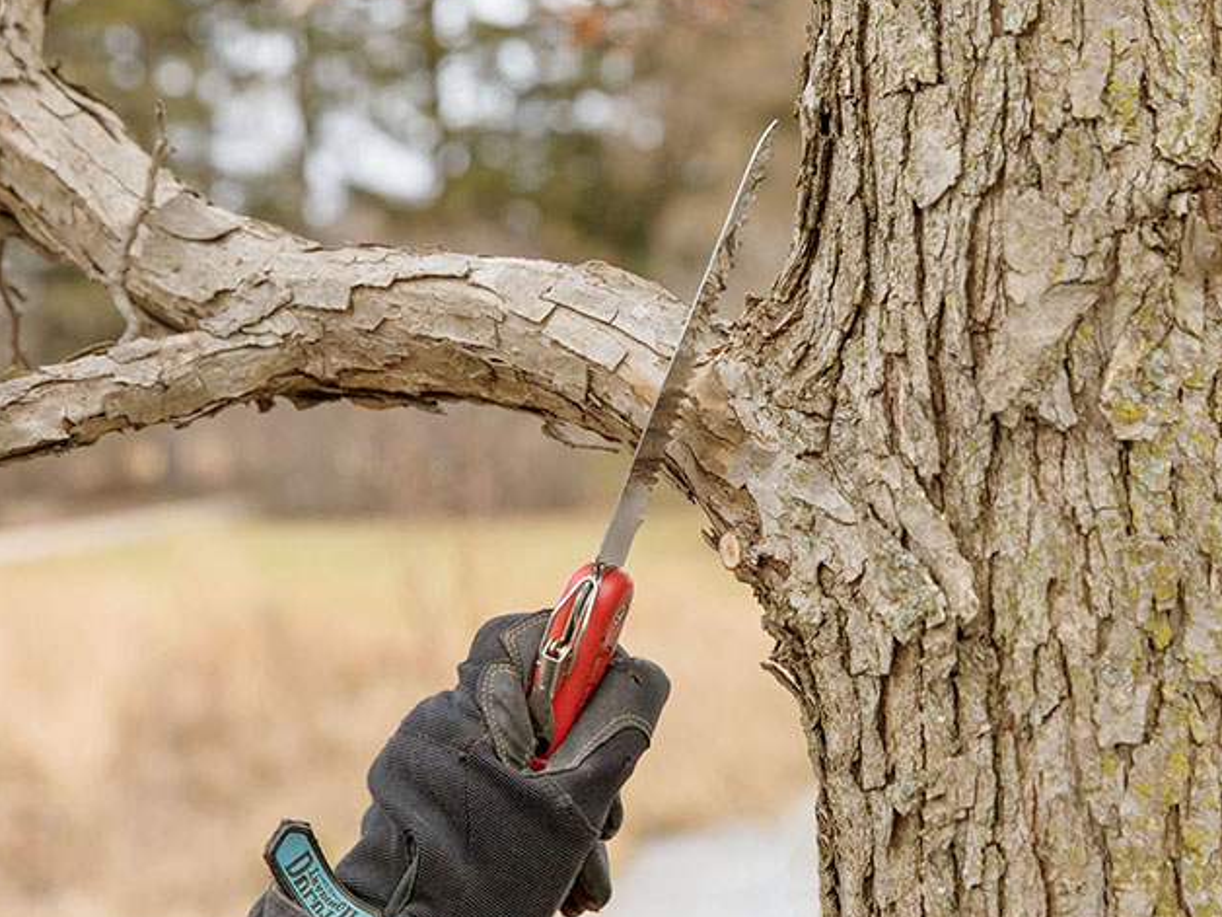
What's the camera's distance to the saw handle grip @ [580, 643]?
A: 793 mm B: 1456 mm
A

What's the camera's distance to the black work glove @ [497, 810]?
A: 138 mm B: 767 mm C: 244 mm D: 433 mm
B

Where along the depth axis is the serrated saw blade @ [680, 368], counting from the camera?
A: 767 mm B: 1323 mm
A

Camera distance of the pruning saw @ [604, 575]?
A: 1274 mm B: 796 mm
B

